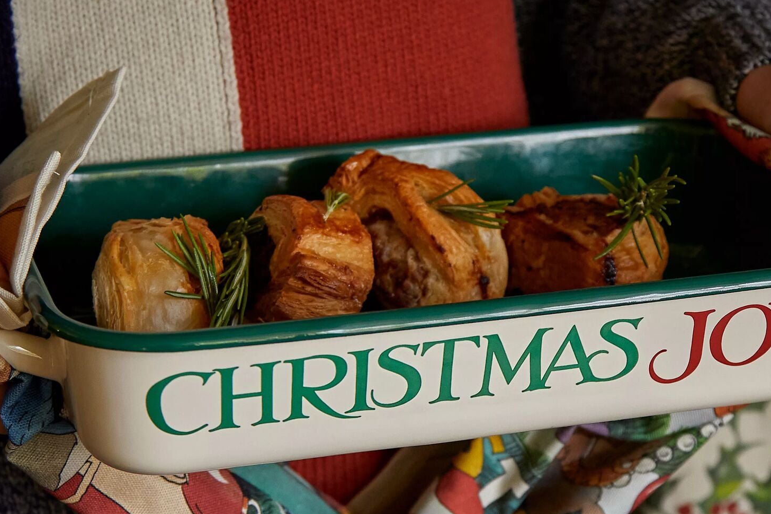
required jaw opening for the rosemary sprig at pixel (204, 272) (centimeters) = 3.4
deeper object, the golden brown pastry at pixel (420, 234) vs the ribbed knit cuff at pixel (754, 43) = ribbed knit cuff
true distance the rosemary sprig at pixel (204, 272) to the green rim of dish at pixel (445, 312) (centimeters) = 10.8
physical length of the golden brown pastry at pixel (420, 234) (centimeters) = 8.1
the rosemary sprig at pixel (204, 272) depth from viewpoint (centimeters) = 57.6
